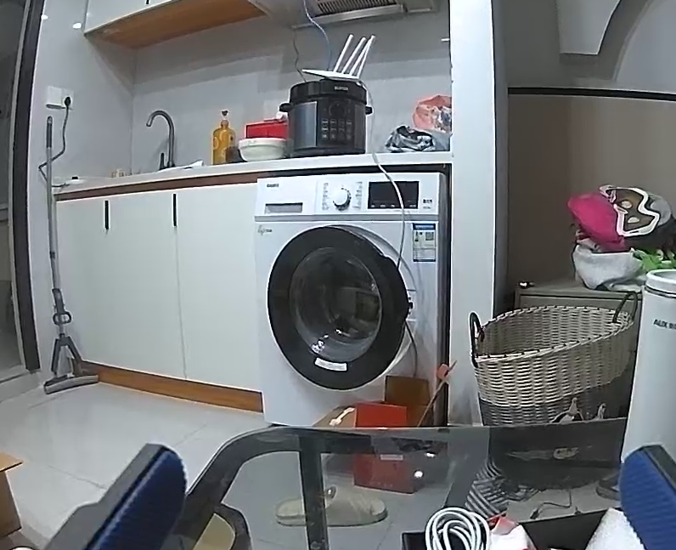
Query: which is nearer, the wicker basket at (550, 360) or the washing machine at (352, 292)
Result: The wicker basket.
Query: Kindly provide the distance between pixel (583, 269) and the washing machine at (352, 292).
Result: 0.74 metres.
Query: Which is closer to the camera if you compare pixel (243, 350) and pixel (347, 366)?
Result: Pixel (347, 366).
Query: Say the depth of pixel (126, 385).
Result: 2.13 metres.
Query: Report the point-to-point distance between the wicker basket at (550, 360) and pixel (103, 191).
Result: 1.85 metres.
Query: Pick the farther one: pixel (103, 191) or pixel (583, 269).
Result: Pixel (103, 191).
